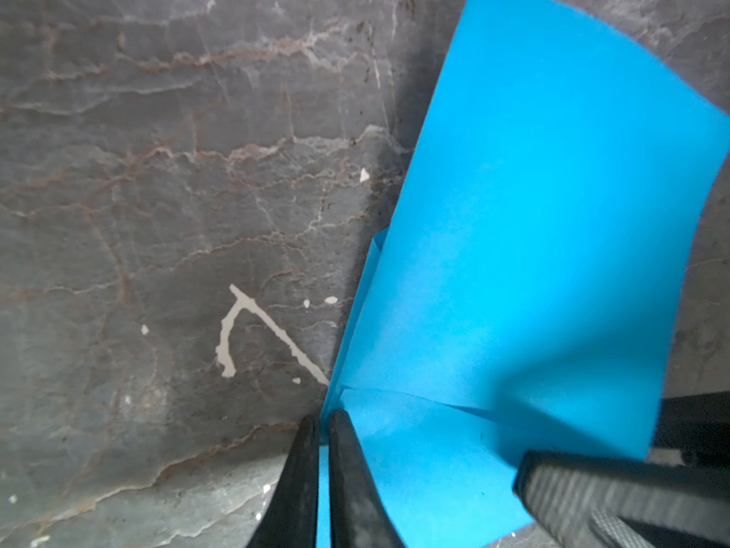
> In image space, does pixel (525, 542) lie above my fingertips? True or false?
False.
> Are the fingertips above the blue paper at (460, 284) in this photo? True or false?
False.
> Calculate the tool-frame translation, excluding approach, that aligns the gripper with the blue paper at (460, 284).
4.1 cm to the right, then 4.1 cm up.
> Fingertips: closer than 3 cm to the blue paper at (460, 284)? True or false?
False.
